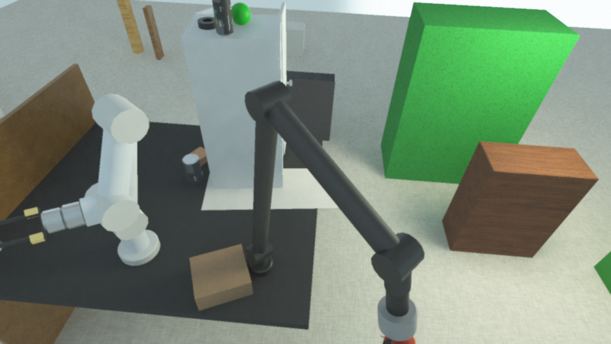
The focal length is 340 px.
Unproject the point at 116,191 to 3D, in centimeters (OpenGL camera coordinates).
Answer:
(-51.5, -5.3, -93.4)

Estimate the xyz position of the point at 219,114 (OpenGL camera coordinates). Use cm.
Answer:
(-30.4, 20.5, -121.5)

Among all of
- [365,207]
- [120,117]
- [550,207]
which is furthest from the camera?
[550,207]

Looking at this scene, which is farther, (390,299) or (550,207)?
(550,207)

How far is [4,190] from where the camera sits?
1.30m

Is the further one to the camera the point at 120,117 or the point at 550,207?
the point at 550,207

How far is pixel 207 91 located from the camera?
1.15 metres

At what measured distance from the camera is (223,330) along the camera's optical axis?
168.8 centimetres

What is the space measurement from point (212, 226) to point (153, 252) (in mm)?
222

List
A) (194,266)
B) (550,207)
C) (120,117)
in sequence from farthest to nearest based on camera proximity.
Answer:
(550,207), (194,266), (120,117)

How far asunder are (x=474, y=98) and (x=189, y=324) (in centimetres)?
200.8

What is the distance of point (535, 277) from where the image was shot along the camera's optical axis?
6.421ft

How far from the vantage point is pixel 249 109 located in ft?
2.20

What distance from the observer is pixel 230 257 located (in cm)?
113.4

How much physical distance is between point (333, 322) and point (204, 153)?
1054 mm

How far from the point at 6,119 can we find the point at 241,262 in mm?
1050

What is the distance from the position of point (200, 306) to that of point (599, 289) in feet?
7.10

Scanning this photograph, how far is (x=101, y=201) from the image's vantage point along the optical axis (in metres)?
0.92

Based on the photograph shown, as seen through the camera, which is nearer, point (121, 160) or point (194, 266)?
point (121, 160)

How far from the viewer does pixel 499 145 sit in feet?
5.80

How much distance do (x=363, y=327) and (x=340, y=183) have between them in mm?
1364

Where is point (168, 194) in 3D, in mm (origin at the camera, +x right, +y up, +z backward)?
(-577, -93, -1436)

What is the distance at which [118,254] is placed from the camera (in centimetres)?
117.8
